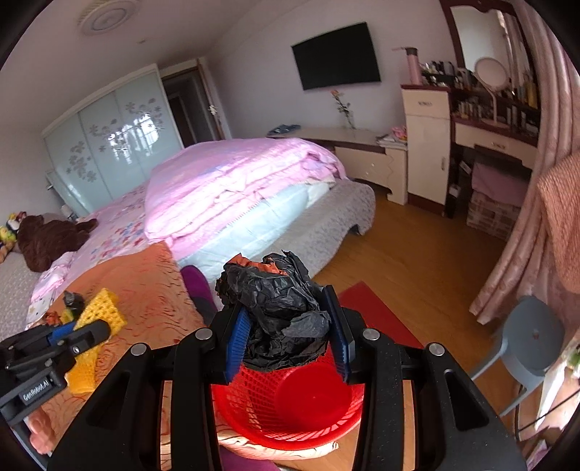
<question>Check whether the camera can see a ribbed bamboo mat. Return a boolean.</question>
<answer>False</answer>
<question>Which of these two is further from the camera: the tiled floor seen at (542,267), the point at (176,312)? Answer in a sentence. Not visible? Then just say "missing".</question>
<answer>missing</answer>
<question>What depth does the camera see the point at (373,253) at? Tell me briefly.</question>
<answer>About 1071 mm.</answer>
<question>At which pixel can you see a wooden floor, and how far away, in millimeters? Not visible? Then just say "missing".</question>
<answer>(417,253), 990 mm</answer>
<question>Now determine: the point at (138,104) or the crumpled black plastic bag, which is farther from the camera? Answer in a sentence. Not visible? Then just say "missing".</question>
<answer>The point at (138,104) is the farther one.</answer>
